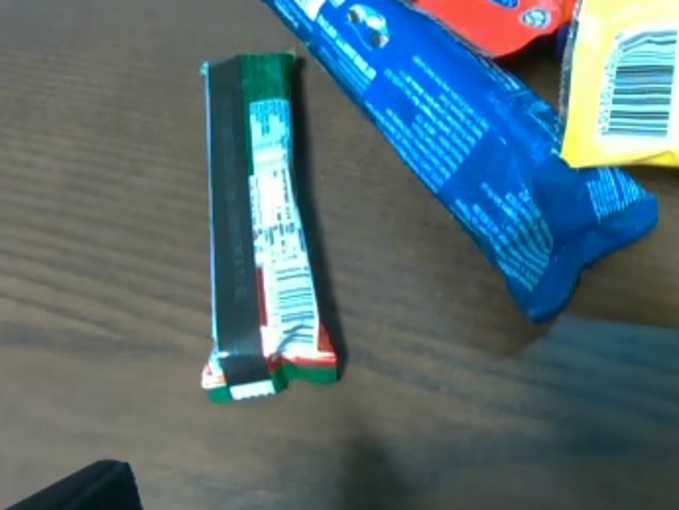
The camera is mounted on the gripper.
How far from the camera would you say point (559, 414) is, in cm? Approximately 17.9 cm.
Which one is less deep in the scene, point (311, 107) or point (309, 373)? I'd say point (309, 373).
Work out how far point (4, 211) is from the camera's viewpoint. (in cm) 24.4 cm from the camera.
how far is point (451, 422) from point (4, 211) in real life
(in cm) 17.5 cm
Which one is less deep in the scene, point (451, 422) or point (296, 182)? That's point (451, 422).
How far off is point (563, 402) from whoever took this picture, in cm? The camera is 18.0 cm from point (563, 402).
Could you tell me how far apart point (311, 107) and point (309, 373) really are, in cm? My estimate is 11.2 cm.
